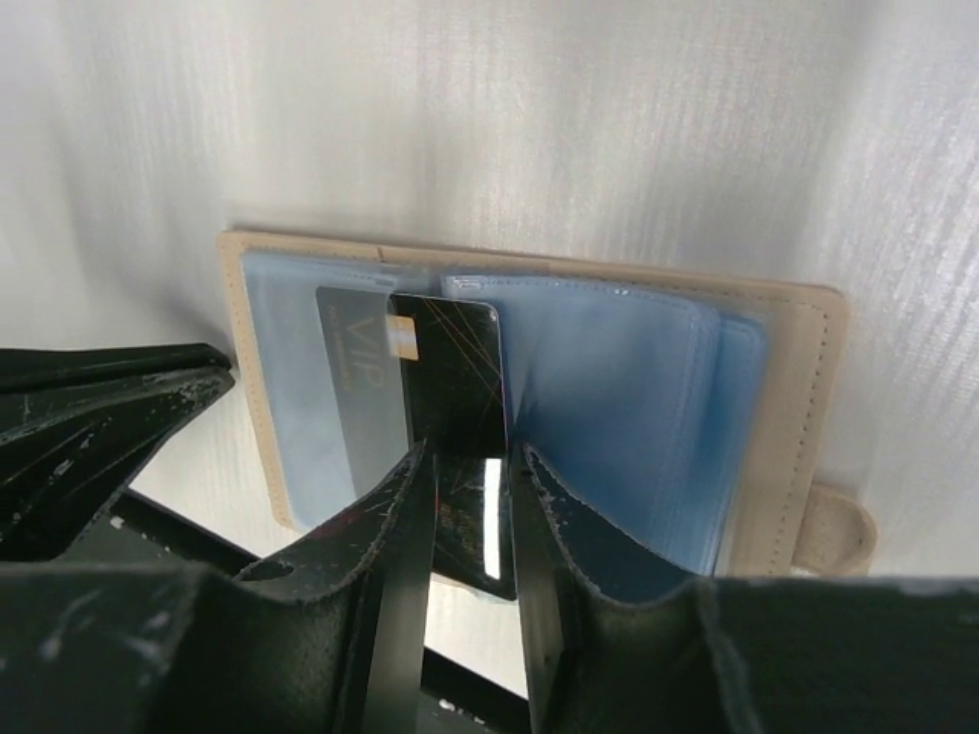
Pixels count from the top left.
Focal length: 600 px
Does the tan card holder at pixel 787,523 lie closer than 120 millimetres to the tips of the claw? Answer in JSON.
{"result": true}

